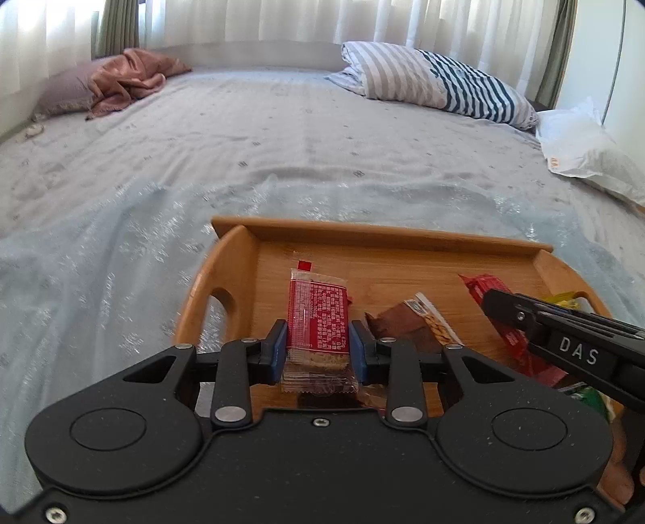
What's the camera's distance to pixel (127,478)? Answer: 3.4cm
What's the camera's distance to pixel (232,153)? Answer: 39.6cm
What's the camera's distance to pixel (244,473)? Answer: 4.2cm
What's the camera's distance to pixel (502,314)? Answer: 15.8cm
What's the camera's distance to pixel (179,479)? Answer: 3.8cm
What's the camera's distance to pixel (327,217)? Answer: 29.3cm
